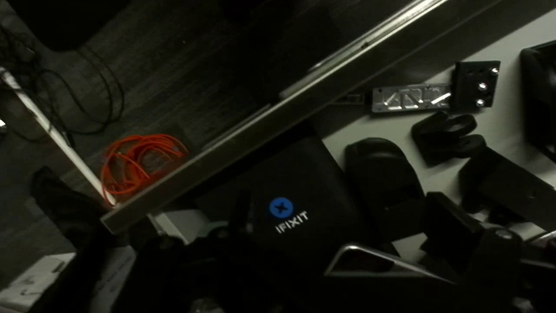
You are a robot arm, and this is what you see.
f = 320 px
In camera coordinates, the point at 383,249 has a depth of 0.302 metres.
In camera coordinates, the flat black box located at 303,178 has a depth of 0.275 metres.
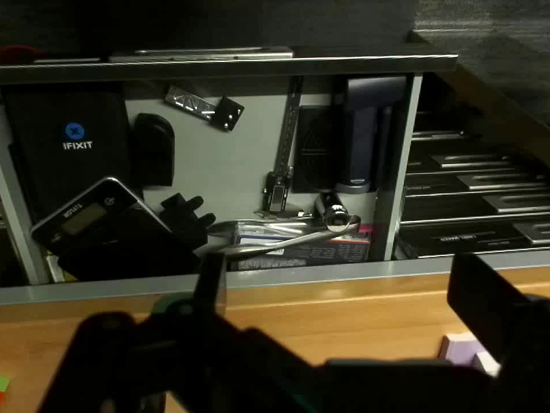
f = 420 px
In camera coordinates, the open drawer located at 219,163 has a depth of 0.579 metres.
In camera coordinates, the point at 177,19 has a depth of 1.233 metres.
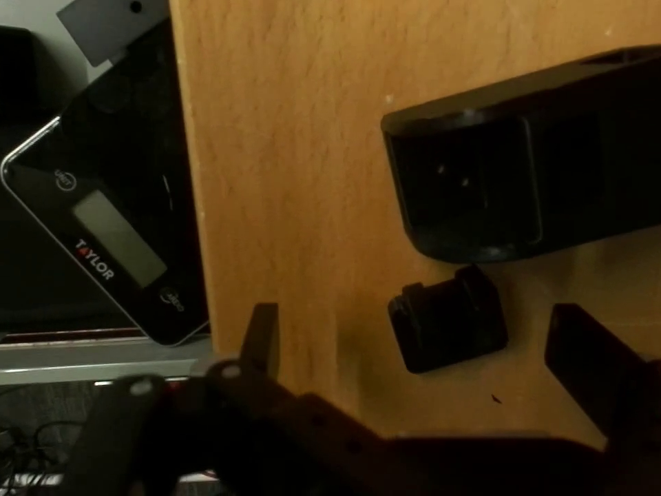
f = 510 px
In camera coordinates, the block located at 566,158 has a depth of 0.130 metres.
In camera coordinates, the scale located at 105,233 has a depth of 0.293 metres.
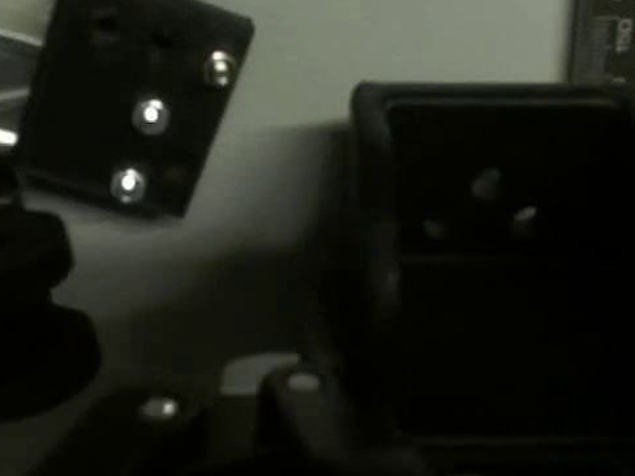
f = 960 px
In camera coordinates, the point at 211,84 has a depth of 0.155 metres.
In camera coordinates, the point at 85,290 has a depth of 0.182 metres.
